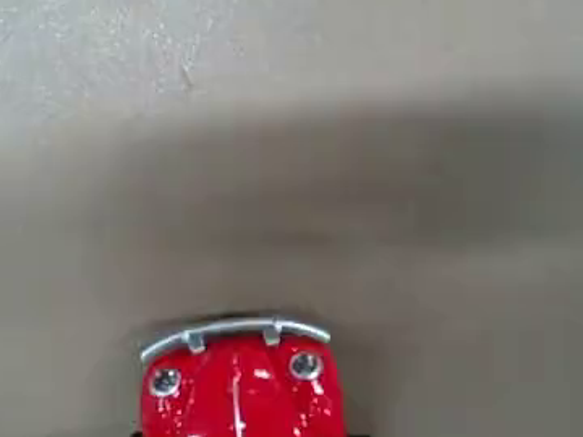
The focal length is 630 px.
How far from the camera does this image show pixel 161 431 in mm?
126

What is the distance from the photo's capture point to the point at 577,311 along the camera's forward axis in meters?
0.145

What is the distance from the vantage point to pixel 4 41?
5.45 inches

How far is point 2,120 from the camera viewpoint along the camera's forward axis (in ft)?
0.465

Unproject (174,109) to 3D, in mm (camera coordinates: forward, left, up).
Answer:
(140, 26, 24)

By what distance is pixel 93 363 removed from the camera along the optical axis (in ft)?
0.499

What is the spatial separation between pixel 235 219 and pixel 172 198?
15 mm

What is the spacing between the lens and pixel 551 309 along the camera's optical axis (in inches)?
5.73

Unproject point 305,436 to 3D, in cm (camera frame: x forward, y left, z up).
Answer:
(12.4, -0.3, -4.4)

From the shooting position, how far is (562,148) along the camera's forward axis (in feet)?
0.456

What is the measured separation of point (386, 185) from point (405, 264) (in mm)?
19

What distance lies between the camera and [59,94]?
140 millimetres

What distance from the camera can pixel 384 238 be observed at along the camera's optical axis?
0.144 metres

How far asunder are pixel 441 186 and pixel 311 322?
0.142 ft

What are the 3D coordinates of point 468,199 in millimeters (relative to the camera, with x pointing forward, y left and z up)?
(142, -40, 4)

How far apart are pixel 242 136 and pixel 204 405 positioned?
5.8 cm

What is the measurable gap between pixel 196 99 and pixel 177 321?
0.052 meters

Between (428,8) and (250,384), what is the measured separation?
0.087 meters
